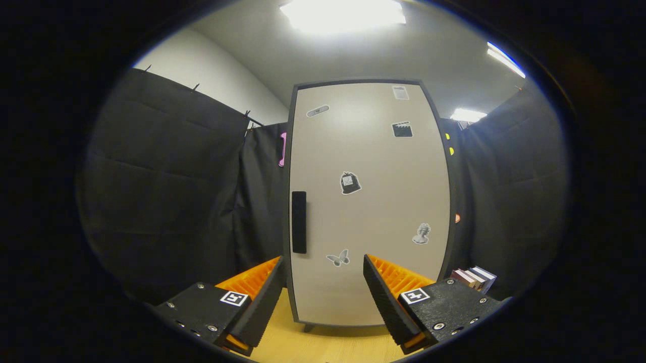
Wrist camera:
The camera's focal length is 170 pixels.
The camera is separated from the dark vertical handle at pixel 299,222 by 30.6 cm.
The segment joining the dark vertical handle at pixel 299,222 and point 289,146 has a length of 18.6 cm.
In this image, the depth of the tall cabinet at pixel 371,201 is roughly 29.9 cm.
